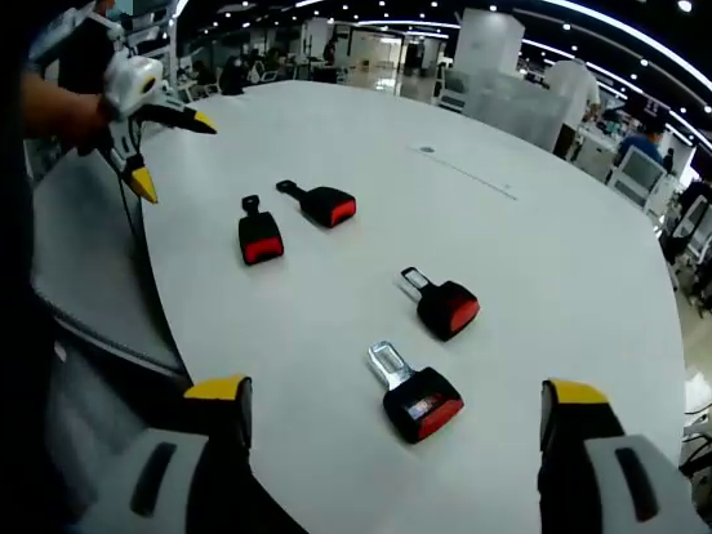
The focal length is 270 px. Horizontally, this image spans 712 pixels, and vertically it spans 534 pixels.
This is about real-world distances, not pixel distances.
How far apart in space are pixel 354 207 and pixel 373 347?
0.182 m

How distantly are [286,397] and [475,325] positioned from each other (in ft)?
0.610

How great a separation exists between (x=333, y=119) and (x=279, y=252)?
0.457 meters

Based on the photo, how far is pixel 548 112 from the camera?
80.8cm

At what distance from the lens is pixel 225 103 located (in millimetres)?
726

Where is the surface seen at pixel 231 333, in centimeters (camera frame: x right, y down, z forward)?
(-11.5, 6.0, 22.7)

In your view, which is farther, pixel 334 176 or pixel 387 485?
pixel 334 176

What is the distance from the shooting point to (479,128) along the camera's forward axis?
26.70 inches

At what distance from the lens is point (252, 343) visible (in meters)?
0.222

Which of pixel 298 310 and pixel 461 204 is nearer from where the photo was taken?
pixel 298 310

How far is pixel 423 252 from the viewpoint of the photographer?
1.013 feet

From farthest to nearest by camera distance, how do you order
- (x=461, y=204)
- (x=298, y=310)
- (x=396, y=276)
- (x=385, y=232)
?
(x=461, y=204) → (x=385, y=232) → (x=396, y=276) → (x=298, y=310)

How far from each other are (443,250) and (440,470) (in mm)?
237

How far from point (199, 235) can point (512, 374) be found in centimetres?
38.5

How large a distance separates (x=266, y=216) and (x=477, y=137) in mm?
596

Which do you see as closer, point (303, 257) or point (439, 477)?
point (439, 477)

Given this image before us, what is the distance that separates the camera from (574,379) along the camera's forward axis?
20.1 centimetres

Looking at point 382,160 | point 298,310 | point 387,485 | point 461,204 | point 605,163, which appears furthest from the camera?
point 605,163

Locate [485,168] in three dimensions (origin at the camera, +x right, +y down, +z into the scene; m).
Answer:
(0.258, -0.201, 0.481)

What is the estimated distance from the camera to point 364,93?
818 mm

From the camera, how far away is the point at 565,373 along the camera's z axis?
0.680 ft

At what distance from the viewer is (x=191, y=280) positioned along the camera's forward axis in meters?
0.261

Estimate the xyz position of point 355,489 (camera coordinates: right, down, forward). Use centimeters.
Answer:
(-0.5, 16.1, 14.9)
